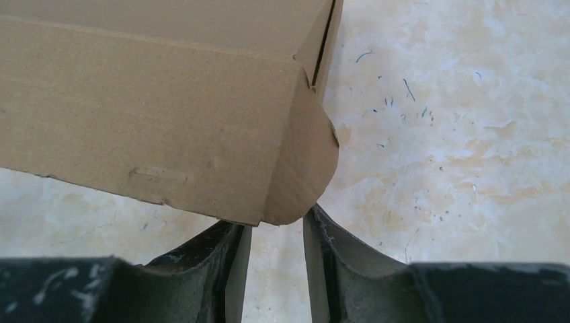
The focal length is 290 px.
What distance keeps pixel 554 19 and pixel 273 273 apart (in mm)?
354

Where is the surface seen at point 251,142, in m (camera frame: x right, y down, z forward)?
(-0.011, -0.006, 0.091)

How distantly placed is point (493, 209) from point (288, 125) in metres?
0.228

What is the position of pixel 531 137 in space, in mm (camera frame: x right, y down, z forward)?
(213, -22, 249)

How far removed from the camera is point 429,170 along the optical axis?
0.249 m

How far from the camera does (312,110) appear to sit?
0.113 m

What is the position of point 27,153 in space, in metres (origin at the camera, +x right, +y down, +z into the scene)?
(-0.085, -0.003, 0.094)

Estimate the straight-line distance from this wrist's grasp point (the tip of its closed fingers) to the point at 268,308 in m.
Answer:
0.127

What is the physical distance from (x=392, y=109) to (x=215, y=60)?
20.8cm

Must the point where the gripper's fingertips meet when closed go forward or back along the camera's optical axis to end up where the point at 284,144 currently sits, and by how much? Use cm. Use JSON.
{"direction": "back", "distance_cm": 5.6}

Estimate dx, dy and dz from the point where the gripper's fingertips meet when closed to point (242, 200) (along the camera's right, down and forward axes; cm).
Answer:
(-0.9, -1.0, -6.3)

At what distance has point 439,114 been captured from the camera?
0.858ft

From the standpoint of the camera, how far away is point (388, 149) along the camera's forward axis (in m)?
0.257

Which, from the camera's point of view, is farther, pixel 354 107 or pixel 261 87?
pixel 354 107

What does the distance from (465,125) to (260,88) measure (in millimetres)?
233

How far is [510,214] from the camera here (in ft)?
0.768

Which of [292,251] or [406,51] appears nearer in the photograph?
[292,251]

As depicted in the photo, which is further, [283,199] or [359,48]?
[359,48]

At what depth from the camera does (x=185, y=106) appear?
0.096 metres

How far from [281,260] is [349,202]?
0.074m

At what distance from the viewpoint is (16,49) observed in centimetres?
10.9

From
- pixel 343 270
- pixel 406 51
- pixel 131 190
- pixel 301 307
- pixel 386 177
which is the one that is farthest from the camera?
pixel 406 51

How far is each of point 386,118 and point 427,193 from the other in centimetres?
7.4

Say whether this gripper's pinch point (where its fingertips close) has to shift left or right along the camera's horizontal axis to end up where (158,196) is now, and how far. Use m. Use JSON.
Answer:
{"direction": "left", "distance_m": 0.034}

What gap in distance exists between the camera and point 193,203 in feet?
0.283

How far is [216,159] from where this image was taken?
0.090m

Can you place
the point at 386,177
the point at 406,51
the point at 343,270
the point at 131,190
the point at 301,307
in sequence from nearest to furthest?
the point at 343,270 → the point at 131,190 → the point at 301,307 → the point at 386,177 → the point at 406,51
